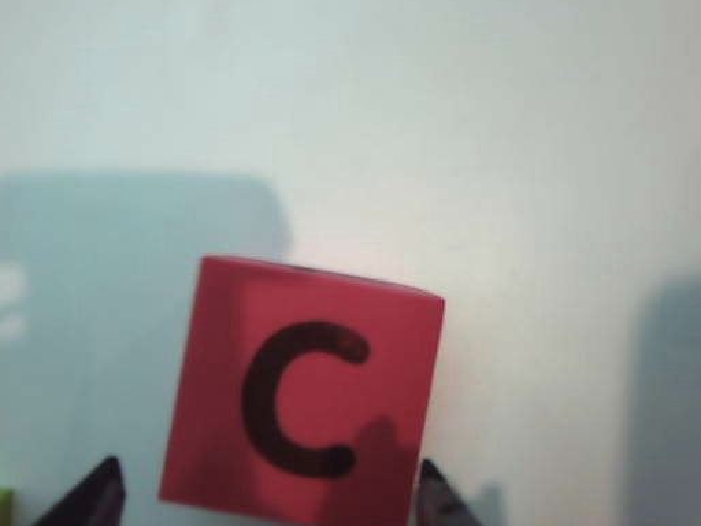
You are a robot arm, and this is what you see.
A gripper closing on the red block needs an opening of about two inches.
